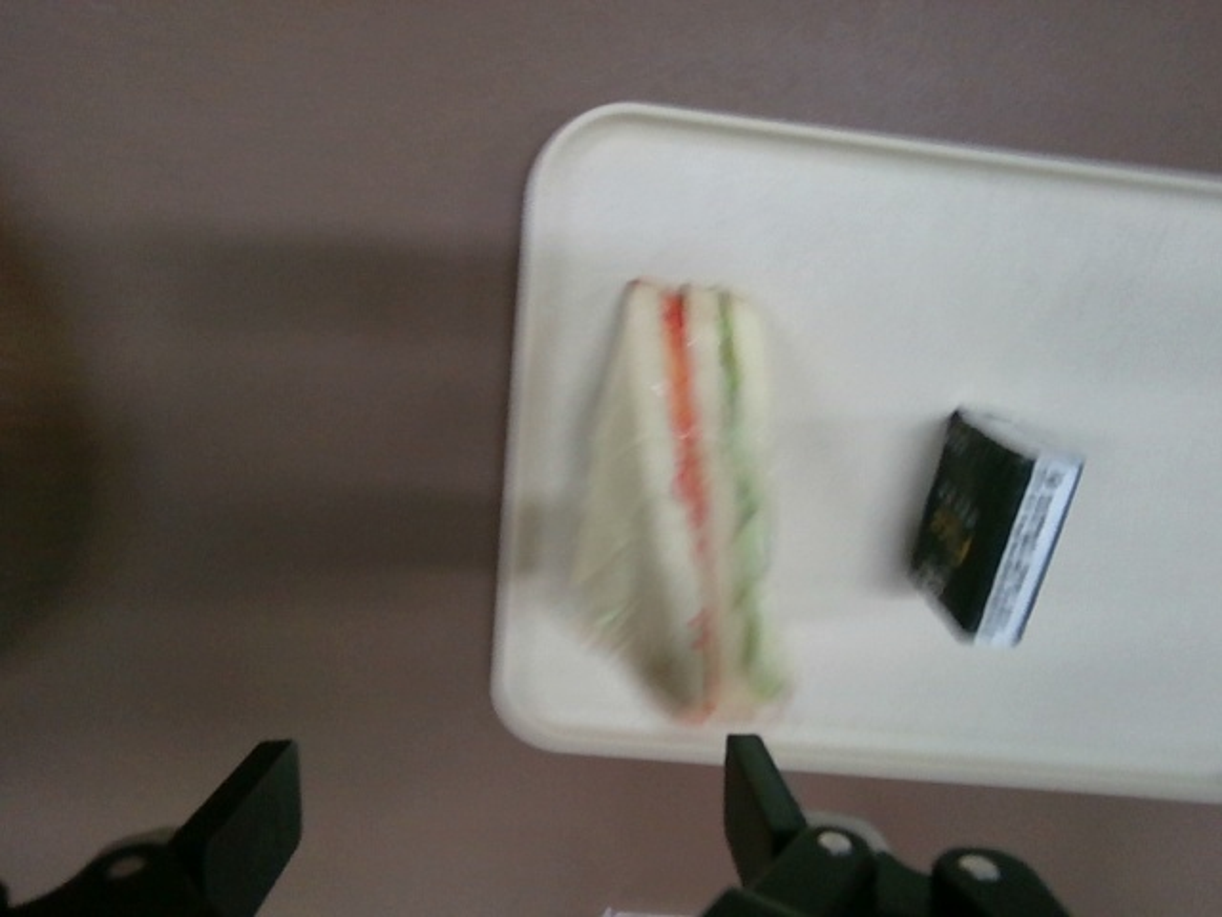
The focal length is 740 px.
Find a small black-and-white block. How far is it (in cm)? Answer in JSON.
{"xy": [993, 526], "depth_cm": 25.3}
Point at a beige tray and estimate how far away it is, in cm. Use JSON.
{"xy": [917, 249], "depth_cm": 27.2}
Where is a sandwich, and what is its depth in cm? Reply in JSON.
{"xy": [688, 507], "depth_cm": 23.9}
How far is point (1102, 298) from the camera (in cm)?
27.9
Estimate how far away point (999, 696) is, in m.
0.34
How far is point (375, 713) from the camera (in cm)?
34.3
